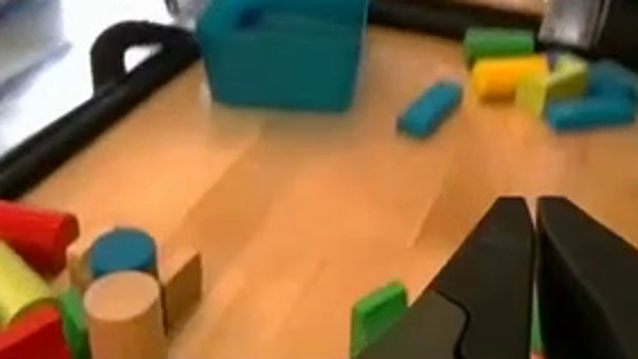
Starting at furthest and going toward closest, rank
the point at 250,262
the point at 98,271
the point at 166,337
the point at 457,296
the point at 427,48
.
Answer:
1. the point at 427,48
2. the point at 250,262
3. the point at 166,337
4. the point at 98,271
5. the point at 457,296

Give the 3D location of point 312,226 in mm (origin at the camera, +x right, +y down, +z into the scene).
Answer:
(-2, 28, 470)

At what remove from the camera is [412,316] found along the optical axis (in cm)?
6.9

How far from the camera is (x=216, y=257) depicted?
1.465 feet

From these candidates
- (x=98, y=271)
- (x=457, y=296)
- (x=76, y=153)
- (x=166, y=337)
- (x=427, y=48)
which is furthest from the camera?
(x=427, y=48)

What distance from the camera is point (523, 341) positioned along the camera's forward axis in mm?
64

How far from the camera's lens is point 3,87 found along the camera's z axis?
245.1 cm

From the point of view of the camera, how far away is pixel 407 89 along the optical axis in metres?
0.617

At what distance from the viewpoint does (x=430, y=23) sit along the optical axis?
2.333ft

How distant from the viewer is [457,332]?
0.065 meters

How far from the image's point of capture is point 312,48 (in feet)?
1.799

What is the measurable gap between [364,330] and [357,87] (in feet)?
0.954

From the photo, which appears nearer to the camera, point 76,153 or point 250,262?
point 250,262

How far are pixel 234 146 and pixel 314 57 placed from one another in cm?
8.7

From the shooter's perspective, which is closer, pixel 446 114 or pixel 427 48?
pixel 446 114

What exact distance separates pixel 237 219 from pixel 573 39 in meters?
0.379

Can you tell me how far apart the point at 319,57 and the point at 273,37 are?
1.43 inches

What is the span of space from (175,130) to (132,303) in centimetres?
24.6

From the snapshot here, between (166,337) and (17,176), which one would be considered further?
(17,176)

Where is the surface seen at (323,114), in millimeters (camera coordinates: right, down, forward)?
(5, -51, 583)

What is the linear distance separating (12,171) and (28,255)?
82 mm

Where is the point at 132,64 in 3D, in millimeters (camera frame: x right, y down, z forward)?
(-146, -93, 615)

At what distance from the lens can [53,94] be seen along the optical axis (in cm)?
244.4
